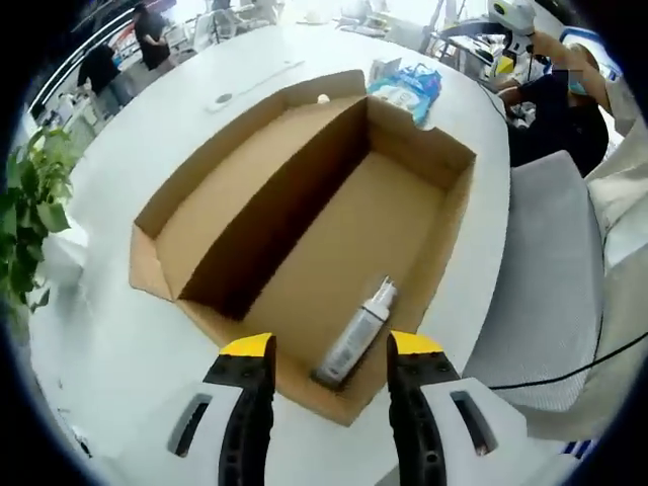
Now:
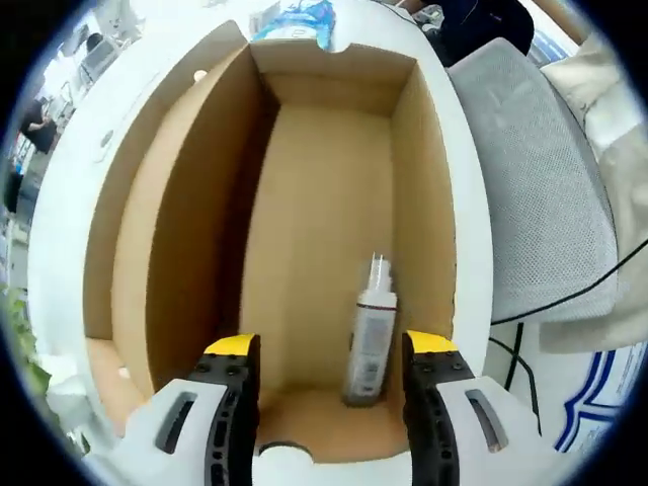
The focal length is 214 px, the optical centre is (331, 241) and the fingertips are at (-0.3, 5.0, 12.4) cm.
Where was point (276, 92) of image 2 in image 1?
[371, 138]
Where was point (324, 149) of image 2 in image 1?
[386, 196]
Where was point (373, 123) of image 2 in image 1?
[430, 190]
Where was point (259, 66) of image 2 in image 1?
[367, 114]
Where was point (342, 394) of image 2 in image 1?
[313, 368]
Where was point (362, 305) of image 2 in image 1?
[364, 307]
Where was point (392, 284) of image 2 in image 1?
[390, 304]
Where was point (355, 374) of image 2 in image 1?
[332, 355]
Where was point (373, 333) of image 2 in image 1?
[361, 330]
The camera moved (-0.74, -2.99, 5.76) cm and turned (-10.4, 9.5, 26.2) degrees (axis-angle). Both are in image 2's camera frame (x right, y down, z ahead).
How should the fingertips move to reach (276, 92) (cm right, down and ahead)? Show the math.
In image 1: (371, 138)
Lens distortion: too large to triangulate
Depth by eye ~ 18.3 cm
Right of the camera ~ -5.9 cm
Down from the camera ~ -15.9 cm
Offset = (right, down, depth) - fingertips = (-5.9, -15.9, 18.3) - (-0.3, 5.0, 12.4) = (-5.6, -20.9, 5.9) cm
Between the fingers? no
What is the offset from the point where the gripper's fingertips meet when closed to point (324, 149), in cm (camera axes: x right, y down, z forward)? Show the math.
In image 1: (386, 196)
Lens distortion: small
Without the rotation = (386, 196) rotated by (10.4, -9.5, -26.2) degrees = (317, 143)
Shift in x = 317 - 324 = -7 px, too small to triangulate
Depth by eye ~ 19.5 cm
Right of the camera ~ -0.7 cm
Down from the camera ~ -9.0 cm
Offset = (right, down, depth) - fingertips = (-0.7, -9.0, 19.5) - (-0.3, 5.0, 12.4) = (-0.4, -14.0, 7.1) cm
Between the fingers? no
